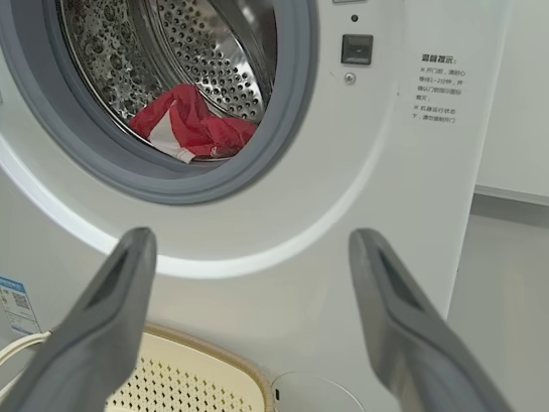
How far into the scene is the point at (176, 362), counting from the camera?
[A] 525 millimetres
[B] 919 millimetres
A
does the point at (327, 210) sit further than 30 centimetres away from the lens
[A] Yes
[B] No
A
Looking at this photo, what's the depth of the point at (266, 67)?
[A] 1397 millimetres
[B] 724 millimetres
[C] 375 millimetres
B
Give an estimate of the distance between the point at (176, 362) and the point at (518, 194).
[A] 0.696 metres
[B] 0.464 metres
A
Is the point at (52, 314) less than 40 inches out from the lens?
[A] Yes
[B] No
A
